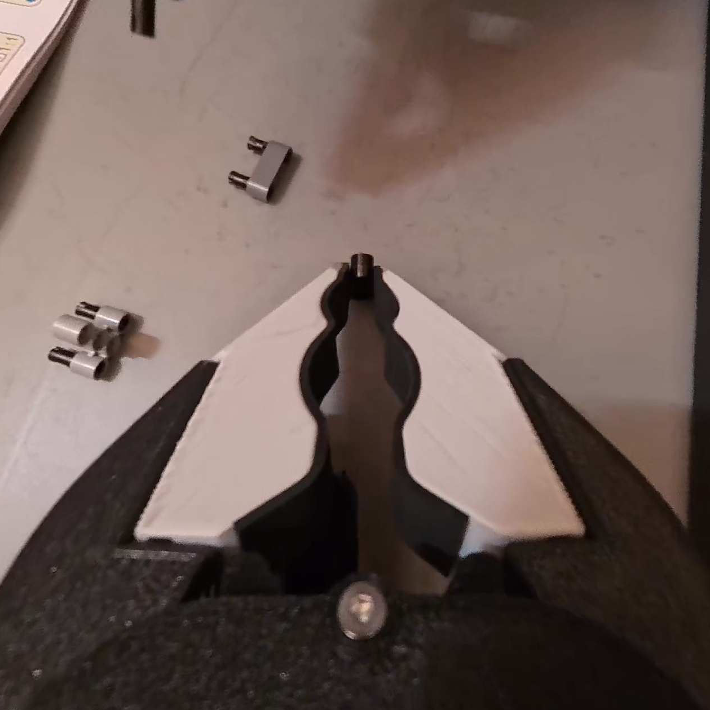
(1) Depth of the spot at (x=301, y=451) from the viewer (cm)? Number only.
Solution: 7.7
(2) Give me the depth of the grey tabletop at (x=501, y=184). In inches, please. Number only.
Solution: 6.7
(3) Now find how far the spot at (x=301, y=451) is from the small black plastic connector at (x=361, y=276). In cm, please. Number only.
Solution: 8.7
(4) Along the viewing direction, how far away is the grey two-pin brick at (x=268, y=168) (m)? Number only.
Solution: 0.160
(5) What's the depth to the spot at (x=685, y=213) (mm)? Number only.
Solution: 170
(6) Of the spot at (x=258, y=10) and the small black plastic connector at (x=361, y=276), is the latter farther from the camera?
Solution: Nope.
